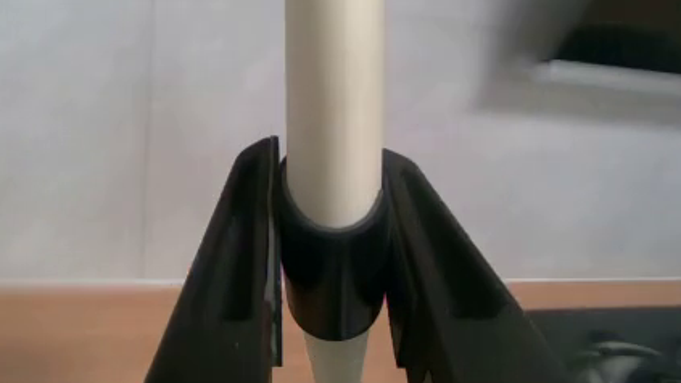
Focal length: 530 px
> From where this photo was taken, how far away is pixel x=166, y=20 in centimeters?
About 56.3 cm from the camera.
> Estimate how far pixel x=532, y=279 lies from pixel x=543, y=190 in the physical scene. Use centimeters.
Approximately 20.1 cm.
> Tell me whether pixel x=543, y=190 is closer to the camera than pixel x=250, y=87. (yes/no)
no
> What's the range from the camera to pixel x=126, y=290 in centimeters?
Approximately 68.1 cm.
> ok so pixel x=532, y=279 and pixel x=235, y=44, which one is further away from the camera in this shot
That's pixel x=532, y=279.
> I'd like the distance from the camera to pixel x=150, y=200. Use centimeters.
Somewhere near 67.5 cm.
